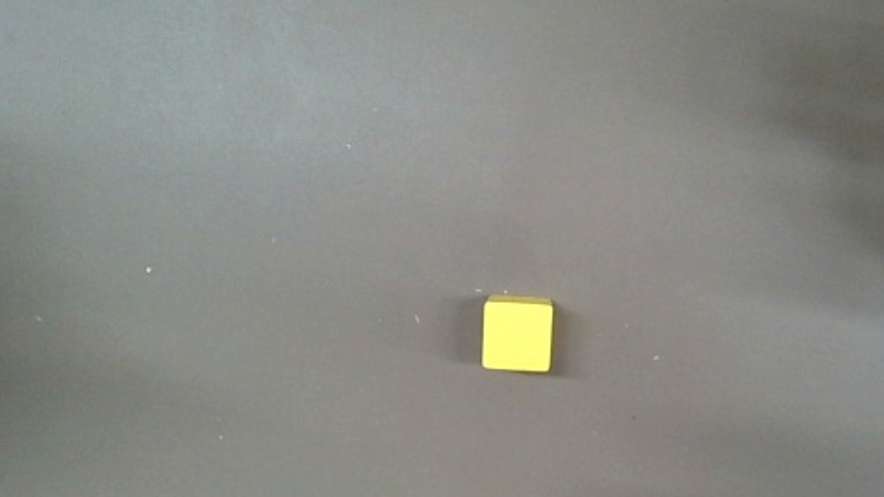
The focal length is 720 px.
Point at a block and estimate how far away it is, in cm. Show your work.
Pixel: (517, 334)
Edges: (516, 372), (519, 296)
Size in the image = √((519 - 516)² + (372 - 296)²) = 76 px
True size ≈ 5.6 cm
Distance = focal length × true size / size in the image = 720 × 5.6 / 76 = 53.1 cm
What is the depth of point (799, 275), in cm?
56.4
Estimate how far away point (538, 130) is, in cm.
55.3
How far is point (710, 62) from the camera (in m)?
0.543
